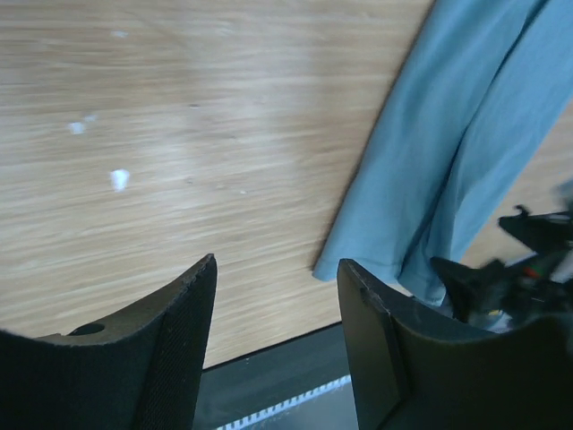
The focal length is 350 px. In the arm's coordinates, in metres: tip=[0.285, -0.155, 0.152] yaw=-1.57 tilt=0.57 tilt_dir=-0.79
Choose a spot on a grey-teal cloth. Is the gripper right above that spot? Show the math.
Grey-teal cloth: pixel (482, 89)
Where the gripper would land: (204, 162)
Offset right in the picture ≈ 0.266 m
Offset up in the picture ≈ 0.040 m
Picture right, in the arm's axes = (cos(yaw), sin(yaw)) = (cos(-1.57), sin(-1.57)) = (0.001, -1.000)
Picture up, in the arm's axes = (-sin(yaw), cos(yaw)) = (1.000, 0.001)
Move = offset right * picture right + offset up * picture up = 0.266 * (0.001, -1.000) + 0.040 * (1.000, 0.001) = (0.040, -0.266) m
New position = tip + move = (0.285, -0.155) + (0.040, -0.266) = (0.325, -0.421) m
Distance to move = sqrt(0.040^2 + (-0.266)^2) = 0.269 m
Lined up (within 0.02 m)? 0.269 >= 0.02, so no
